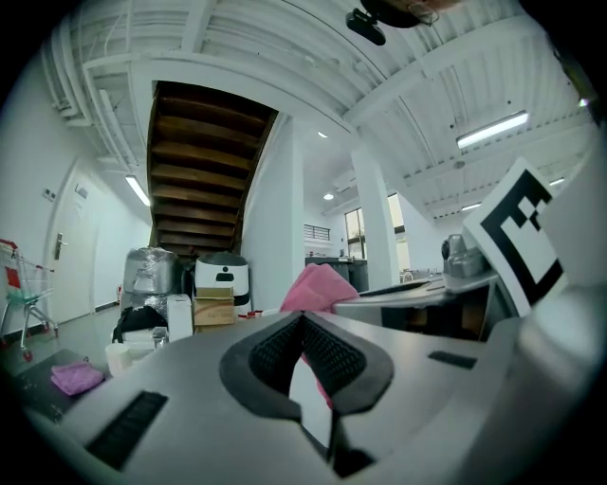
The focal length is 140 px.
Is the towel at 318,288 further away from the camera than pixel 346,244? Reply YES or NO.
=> NO
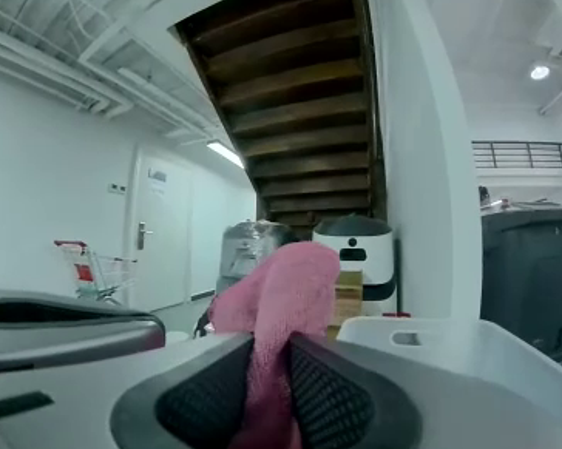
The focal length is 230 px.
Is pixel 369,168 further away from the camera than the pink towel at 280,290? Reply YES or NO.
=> YES
